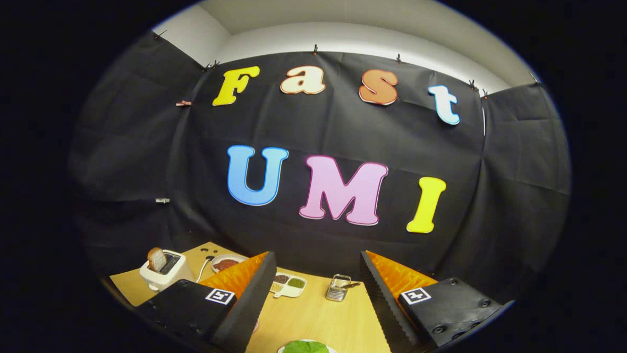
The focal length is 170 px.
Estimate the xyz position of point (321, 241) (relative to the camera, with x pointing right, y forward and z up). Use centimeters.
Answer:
(3.4, 72.1, -32.7)

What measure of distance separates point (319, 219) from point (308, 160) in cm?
29.5

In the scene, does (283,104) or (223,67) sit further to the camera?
(223,67)

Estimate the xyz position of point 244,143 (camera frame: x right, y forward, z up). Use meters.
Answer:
(-0.344, 0.811, 0.192)

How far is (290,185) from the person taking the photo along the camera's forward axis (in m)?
0.76

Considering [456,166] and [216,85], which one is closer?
[456,166]

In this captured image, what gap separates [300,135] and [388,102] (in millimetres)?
482

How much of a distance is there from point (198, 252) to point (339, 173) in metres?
0.85

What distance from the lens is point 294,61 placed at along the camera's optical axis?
33.00 inches

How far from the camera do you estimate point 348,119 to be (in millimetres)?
748

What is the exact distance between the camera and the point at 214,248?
0.77 metres

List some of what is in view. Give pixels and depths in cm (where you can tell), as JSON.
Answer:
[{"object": "bowl", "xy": [226, 261], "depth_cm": 64.1}, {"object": "divided dish", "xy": [289, 285], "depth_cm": 56.3}, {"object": "bread slice", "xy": [157, 259]}, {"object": "worktop", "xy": [317, 314]}, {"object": "small metal box", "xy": [336, 290], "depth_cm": 51.4}, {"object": "greens", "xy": [307, 352]}]

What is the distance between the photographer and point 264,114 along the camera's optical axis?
2.660ft

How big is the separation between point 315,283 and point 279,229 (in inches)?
12.85

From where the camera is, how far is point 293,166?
2.491ft

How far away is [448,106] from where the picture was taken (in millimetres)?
684

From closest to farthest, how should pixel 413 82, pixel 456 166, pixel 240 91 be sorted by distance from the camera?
pixel 456 166 < pixel 413 82 < pixel 240 91

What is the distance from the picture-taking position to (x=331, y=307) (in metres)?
0.45
